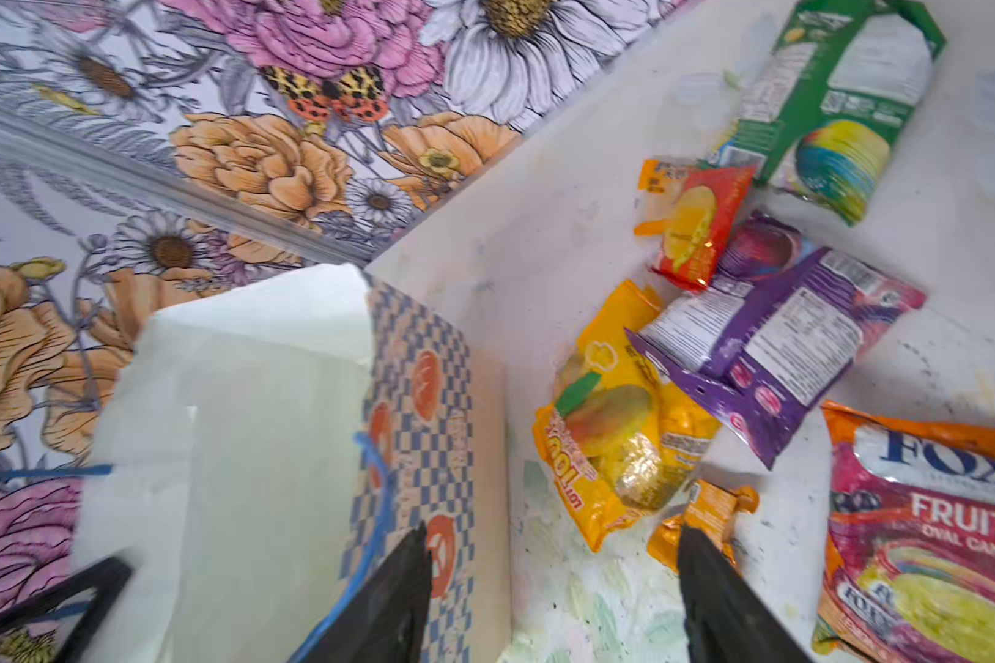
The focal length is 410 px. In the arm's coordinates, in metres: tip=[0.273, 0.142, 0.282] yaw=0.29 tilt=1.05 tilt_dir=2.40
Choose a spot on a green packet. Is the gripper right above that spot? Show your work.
Green packet: pixel (830, 101)
Spot straight below the gripper: (811, 510)
Gap right in the picture ≈ 0.074 m
Gap up in the picture ≈ 0.260 m
Picture right, in the arm's axes = (cos(yaw), sin(yaw)) = (cos(0.29), sin(0.29)) = (0.958, 0.286)
Picture up, in the arm's axes = (-sin(yaw), cos(yaw)) = (-0.286, 0.958)
Move = gap right · picture right + gap up · picture up = 0.074 · (0.958, 0.286) + 0.260 · (-0.286, 0.958) = (-0.003, 0.270) m
Target = tip + move = (0.273, 0.142) + (-0.003, 0.270) = (0.270, 0.412) m
Length of the move = √((-0.003)² + 0.270²) = 0.270 m
Lined up (within 0.02 m)? 0.270 ≥ 0.02, so no
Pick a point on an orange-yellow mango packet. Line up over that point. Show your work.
Orange-yellow mango packet: pixel (622, 432)
Spot straight below the gripper: (811, 510)
Gap right in the picture ≈ -0.107 m
Gap up in the picture ≈ 0.052 m
Picture right, in the arm's axes = (cos(yaw), sin(yaw)) = (cos(0.29), sin(0.29)) = (0.958, 0.286)
Picture up, in the arm's axes = (-sin(yaw), cos(yaw)) = (-0.286, 0.958)
Move = gap right · picture right + gap up · picture up = -0.107 · (0.958, 0.286) + 0.052 · (-0.286, 0.958) = (-0.117, 0.019) m
Target = tip + move = (0.273, 0.142) + (-0.117, 0.019) = (0.156, 0.161) m
Length of the move = √((-0.117)² + 0.019²) = 0.119 m
Lined up before moving (within 0.02 m)? 0.119 ≥ 0.02, so no
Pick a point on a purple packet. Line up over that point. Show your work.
Purple packet: pixel (753, 343)
Spot straight below the gripper: (811, 510)
Gap right in the picture ≈ -0.002 m
Gap up in the picture ≈ 0.098 m
Picture right, in the arm's axes = (cos(yaw), sin(yaw)) = (cos(0.29), sin(0.29)) = (0.958, 0.286)
Picture up, in the arm's axes = (-sin(yaw), cos(yaw)) = (-0.286, 0.958)
Move = gap right · picture right + gap up · picture up = -0.002 · (0.958, 0.286) + 0.098 · (-0.286, 0.958) = (-0.030, 0.093) m
Target = tip + move = (0.273, 0.142) + (-0.030, 0.093) = (0.243, 0.235) m
Length of the move = √((-0.030)² + 0.093²) = 0.098 m
Lined up before moving (within 0.02 m)? 0.098 ≥ 0.02, so no
